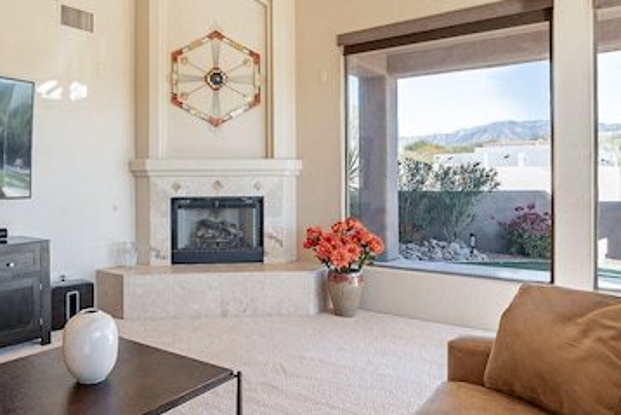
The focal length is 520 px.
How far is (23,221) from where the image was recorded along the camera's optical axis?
376 centimetres

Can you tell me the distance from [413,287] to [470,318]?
0.50 m

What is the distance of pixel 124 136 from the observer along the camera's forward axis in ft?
15.1

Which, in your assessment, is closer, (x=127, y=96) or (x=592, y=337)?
(x=592, y=337)

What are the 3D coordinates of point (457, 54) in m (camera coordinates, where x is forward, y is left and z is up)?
(4.43, -1.20, 1.29)

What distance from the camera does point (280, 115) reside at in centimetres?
494

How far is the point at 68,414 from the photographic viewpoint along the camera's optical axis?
1626 mm

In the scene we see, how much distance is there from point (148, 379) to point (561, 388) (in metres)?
1.39

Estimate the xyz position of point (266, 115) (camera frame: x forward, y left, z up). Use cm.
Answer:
(493, 44, 90)

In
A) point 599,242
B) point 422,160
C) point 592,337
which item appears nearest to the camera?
point 592,337

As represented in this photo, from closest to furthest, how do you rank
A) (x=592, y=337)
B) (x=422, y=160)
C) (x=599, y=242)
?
(x=592, y=337)
(x=599, y=242)
(x=422, y=160)

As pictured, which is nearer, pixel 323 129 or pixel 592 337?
pixel 592 337

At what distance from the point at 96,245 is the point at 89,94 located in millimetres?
1325

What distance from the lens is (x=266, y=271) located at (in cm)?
443

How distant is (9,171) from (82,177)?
747 mm

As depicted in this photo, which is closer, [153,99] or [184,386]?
[184,386]

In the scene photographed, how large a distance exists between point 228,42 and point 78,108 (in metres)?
1.53

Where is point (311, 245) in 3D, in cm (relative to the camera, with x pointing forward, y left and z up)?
(453, 1, -32)

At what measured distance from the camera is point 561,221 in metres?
3.99

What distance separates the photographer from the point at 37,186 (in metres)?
3.85

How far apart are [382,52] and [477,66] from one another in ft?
2.75

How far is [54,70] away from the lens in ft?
12.9

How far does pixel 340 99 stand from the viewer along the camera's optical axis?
4864 mm
